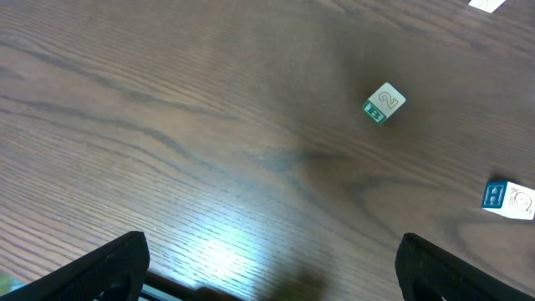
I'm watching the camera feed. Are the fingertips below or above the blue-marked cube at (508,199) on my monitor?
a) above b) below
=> b
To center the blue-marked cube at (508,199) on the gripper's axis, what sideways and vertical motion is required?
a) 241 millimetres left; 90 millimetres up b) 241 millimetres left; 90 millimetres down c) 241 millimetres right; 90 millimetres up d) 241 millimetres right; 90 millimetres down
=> d
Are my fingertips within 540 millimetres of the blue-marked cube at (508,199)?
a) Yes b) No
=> a
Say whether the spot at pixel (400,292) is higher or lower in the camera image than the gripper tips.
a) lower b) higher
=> a
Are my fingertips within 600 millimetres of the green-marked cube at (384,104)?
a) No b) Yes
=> b
